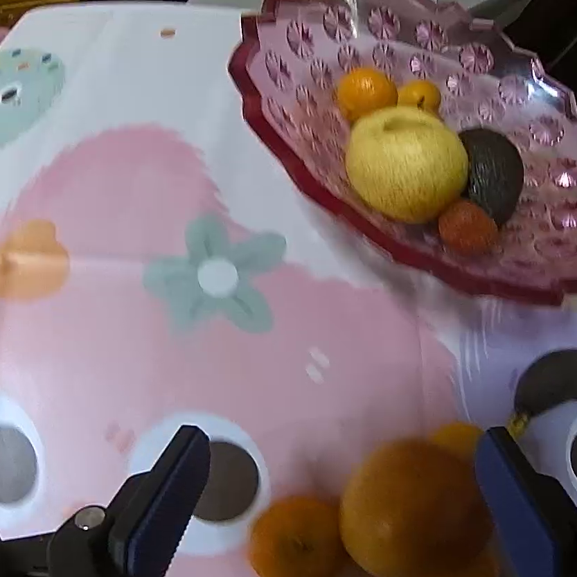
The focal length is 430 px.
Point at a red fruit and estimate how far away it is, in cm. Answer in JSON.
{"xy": [469, 227], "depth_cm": 21.0}
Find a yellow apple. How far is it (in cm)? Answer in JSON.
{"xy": [405, 161], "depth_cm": 19.6}
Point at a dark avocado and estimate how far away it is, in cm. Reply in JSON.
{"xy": [495, 174], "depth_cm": 22.9}
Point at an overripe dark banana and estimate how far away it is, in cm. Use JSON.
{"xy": [576, 379], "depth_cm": 23.7}
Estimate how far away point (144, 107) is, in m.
0.23
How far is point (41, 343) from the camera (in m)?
0.17
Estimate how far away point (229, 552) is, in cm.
17.4
